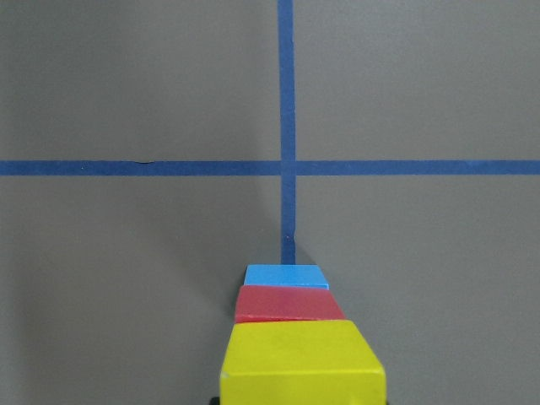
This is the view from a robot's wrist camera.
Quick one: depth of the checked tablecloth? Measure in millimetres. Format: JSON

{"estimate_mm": null}

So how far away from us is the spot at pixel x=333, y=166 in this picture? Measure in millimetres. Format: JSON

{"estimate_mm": 265}

